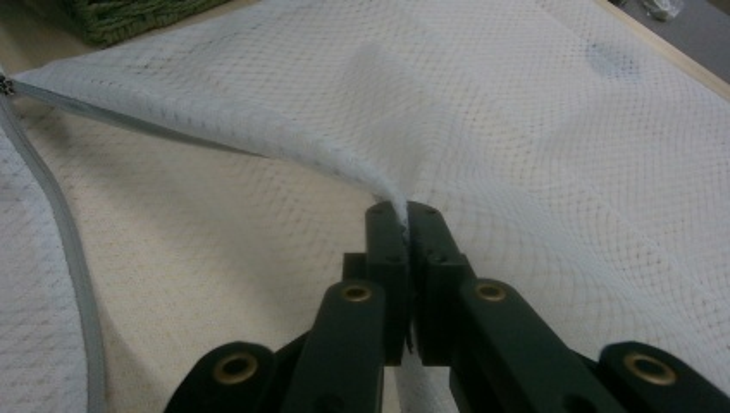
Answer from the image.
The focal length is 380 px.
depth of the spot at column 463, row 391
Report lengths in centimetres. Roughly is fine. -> The camera is 7 cm from the spot at column 463, row 391.
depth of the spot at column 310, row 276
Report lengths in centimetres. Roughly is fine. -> The camera is 17 cm from the spot at column 310, row 276.
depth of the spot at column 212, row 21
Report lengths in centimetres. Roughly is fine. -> The camera is 24 cm from the spot at column 212, row 21.
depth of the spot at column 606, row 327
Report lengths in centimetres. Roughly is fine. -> The camera is 18 cm from the spot at column 606, row 327.
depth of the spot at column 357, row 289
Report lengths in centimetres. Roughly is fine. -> The camera is 7 cm from the spot at column 357, row 289.
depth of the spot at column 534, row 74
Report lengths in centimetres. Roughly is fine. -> The camera is 28 cm from the spot at column 534, row 74.
